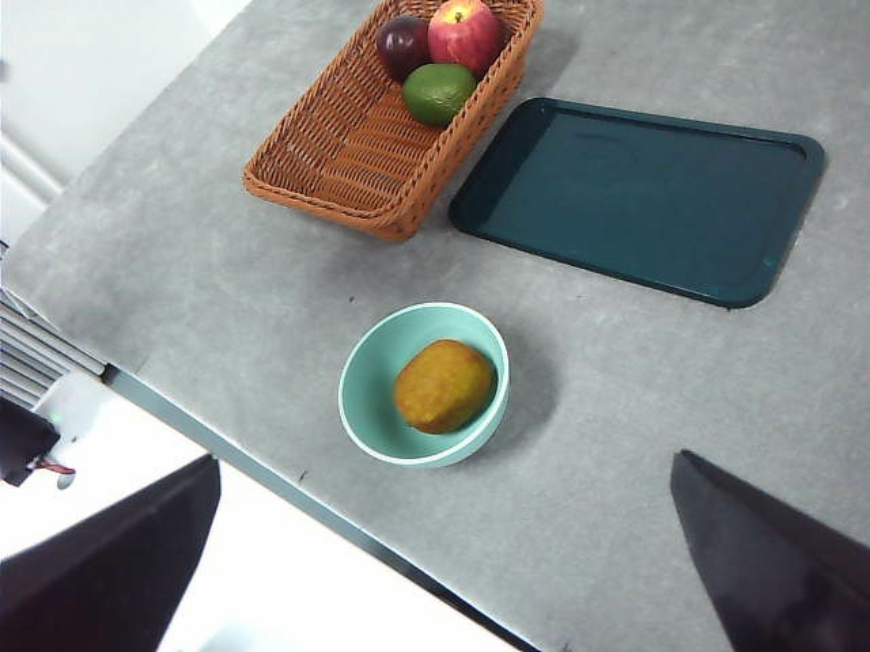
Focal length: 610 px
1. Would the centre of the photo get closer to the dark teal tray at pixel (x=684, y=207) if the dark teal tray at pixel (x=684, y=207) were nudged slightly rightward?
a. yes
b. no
b
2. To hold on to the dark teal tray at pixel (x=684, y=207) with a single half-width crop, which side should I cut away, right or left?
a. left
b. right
a
